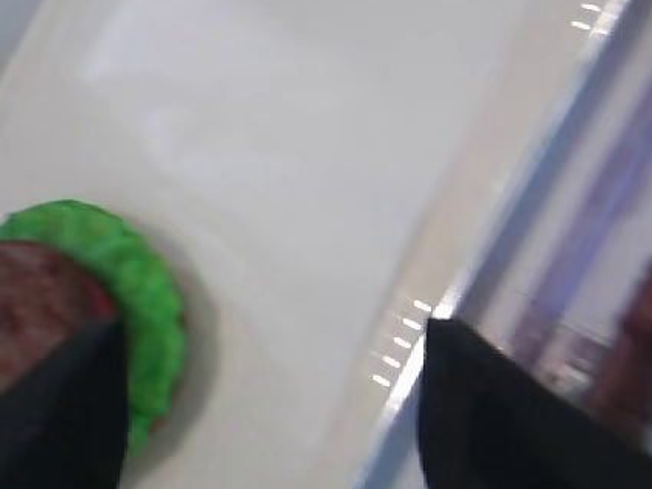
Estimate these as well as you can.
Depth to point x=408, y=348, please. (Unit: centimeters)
around 26.5 cm
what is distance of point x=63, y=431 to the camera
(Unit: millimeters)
around 89 mm
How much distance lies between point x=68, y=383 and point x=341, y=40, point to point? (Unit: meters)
around 0.222 m
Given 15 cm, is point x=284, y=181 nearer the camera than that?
no
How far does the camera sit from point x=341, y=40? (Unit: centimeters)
around 28.9 cm
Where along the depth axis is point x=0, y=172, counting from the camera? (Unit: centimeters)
around 33.0 cm
